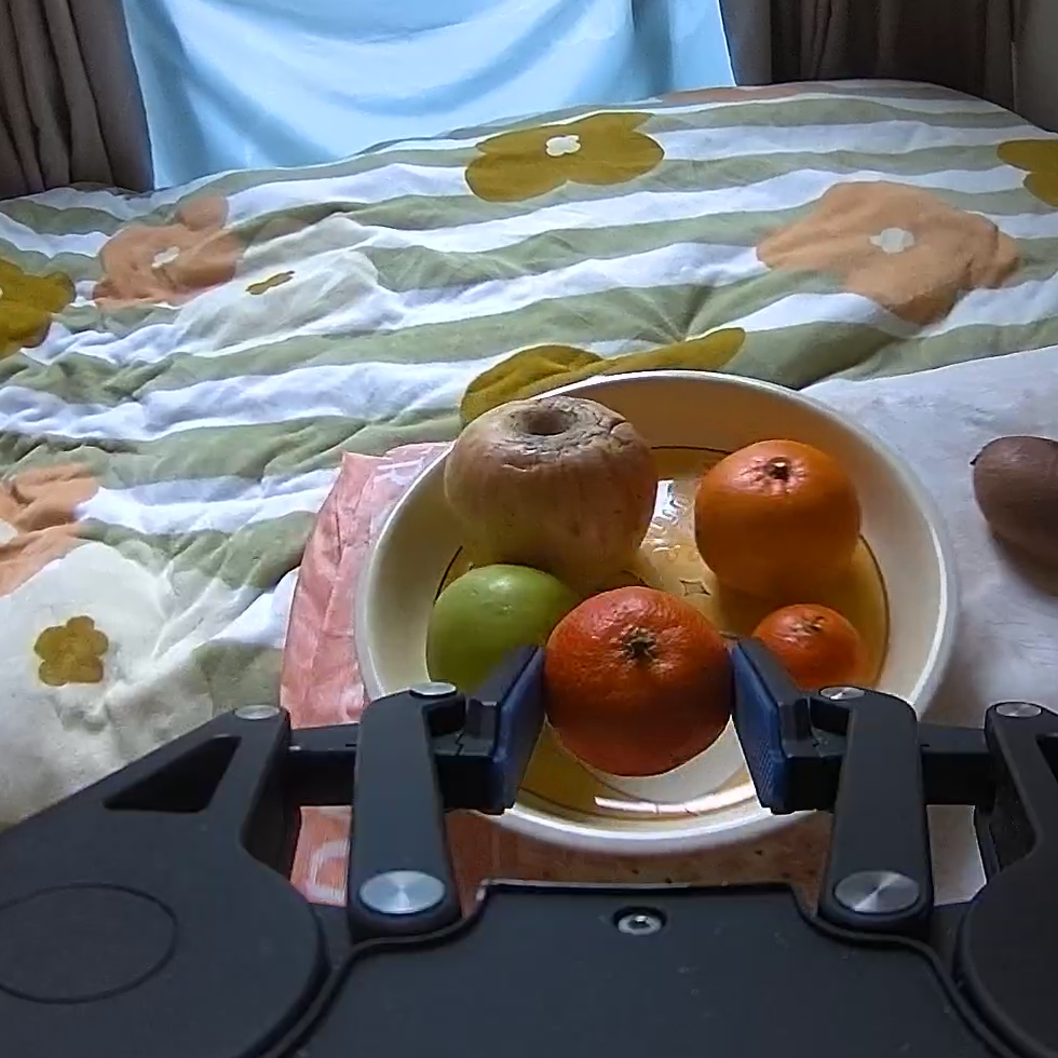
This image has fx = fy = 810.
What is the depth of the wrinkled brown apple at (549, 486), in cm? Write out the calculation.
Physical size ~ 7.0 cm
Opposite edges: (446, 459), (651, 513)
Size in pixels = sqrt((651 - 446)**2 + (513 - 459)**2) = 212 px
Depth = focal length * physical size / size in pixels = 810 * 7.0 / 212 = 26.7 cm
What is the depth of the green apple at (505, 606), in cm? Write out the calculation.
Physical size ~ 4.5 cm
Opposite edges: (426, 658), (552, 576)
Size in pixels = sqrt((552 - 426)**2 + (658 - 576)**2) = 150 px
Depth = focal length * physical size / size in pixels = 810 * 4.5 / 150 = 24.3 cm
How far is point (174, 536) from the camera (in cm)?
61.9
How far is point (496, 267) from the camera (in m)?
0.847
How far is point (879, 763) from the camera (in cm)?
8.6
